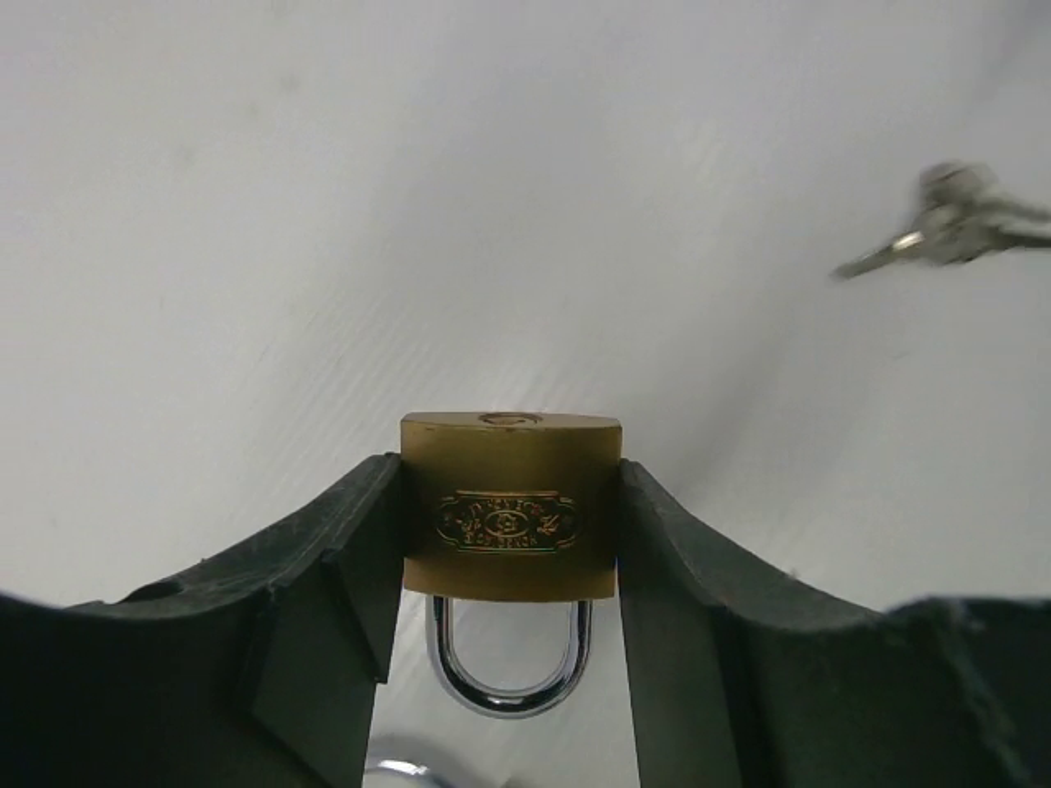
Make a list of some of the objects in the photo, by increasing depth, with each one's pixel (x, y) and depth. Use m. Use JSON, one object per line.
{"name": "shiny metal ring", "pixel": [485, 700], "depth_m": 0.154}
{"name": "silver key", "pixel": [956, 220], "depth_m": 0.211}

